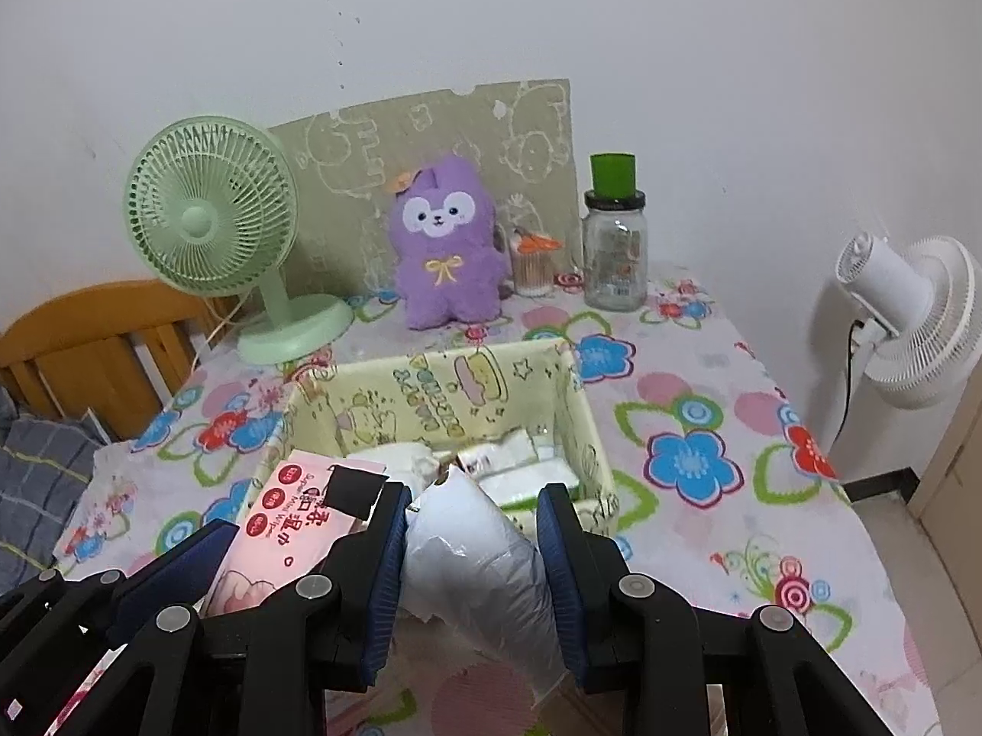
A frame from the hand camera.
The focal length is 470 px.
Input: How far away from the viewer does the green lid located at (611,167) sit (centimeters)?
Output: It's roughly 46.2 centimeters from the lens.
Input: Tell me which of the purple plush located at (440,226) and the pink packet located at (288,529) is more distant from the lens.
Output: The purple plush, by depth.
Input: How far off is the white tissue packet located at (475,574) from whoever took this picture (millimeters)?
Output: Approximately 97 millimeters.
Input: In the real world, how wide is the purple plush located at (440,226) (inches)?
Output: About 4.9 inches across.
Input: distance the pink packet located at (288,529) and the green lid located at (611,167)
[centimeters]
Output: My estimate is 47.9 centimeters.
